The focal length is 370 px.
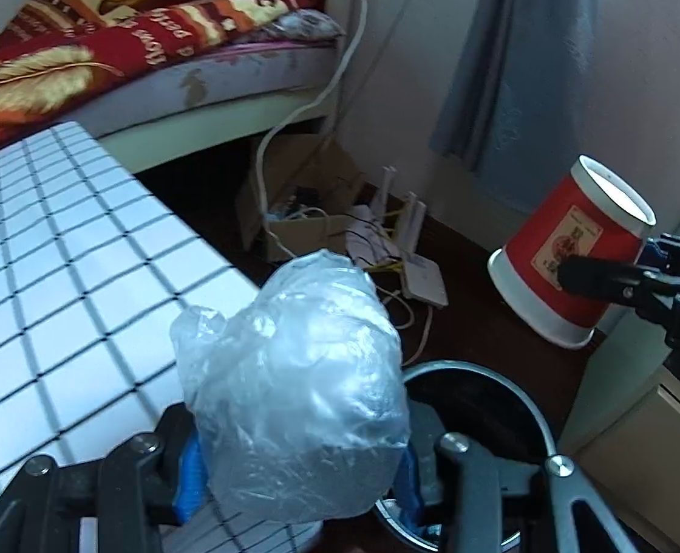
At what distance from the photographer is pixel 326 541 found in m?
0.449

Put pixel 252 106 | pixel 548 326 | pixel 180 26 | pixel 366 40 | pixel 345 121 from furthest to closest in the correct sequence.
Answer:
1. pixel 345 121
2. pixel 366 40
3. pixel 252 106
4. pixel 180 26
5. pixel 548 326

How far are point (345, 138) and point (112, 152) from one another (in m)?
0.673

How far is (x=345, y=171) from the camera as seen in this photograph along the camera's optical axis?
90.7cm

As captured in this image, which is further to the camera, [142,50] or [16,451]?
[142,50]

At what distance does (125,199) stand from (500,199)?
0.609m

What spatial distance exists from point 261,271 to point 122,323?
26.55 inches

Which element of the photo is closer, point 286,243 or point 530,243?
point 530,243

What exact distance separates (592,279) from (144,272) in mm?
241

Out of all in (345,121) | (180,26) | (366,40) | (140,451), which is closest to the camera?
(140,451)

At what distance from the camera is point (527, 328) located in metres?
0.839

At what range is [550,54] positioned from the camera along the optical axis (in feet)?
1.497

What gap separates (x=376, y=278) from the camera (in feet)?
2.873

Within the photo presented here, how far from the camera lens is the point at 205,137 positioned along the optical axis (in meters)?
0.712

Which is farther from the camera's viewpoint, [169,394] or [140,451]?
[169,394]

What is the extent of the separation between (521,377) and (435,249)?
1.372 ft

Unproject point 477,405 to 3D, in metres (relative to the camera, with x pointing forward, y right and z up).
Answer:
(0.455, 0.188, -0.170)

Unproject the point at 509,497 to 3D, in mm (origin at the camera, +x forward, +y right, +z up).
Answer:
(67, 40, -49)

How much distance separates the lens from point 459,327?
0.812 metres

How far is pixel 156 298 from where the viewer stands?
0.187 m

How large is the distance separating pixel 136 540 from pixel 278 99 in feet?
2.963

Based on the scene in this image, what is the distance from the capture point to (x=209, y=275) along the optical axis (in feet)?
0.671

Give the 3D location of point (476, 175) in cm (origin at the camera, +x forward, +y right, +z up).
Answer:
(67.7, 27.3, 19.5)
